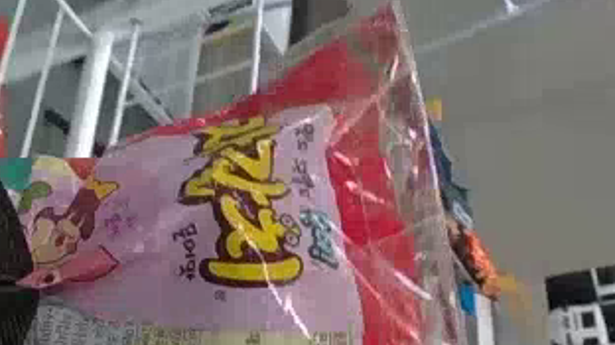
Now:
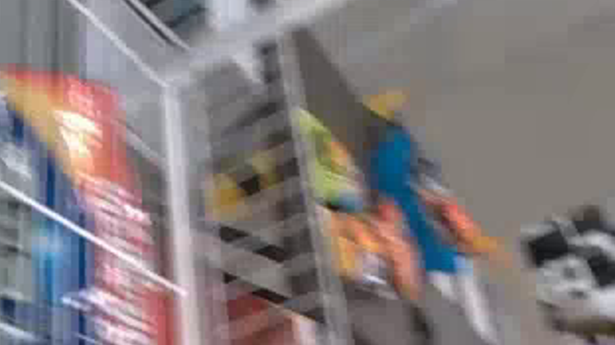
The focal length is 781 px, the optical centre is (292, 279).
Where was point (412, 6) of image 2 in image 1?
[475, 20]
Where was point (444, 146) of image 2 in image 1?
[480, 171]
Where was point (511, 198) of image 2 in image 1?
[542, 238]
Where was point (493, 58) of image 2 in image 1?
[551, 85]
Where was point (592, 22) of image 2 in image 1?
out of view
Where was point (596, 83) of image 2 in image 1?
out of view
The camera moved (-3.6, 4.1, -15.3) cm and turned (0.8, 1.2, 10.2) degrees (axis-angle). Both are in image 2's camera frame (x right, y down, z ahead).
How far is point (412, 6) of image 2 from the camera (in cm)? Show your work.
In image 1: (475, 20)
Lens distortion: small
Corrected for the turn = (475, 20) rotated by (-0.8, -1.2, -10.2) degrees = (410, 6)
Disparity in x = 410 − 412 = -2 px, too small to triangulate
Depth ≈ 197.8 cm
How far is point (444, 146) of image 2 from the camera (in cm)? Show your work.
In image 1: (480, 171)
Lens distortion: small
Corrected for the turn = (480, 171) rotated by (-0.8, -1.2, -10.2) degrees = (442, 153)
Disparity in y = 153 − 146 = 7 px, too small to triangulate
Depth ≈ 212.4 cm
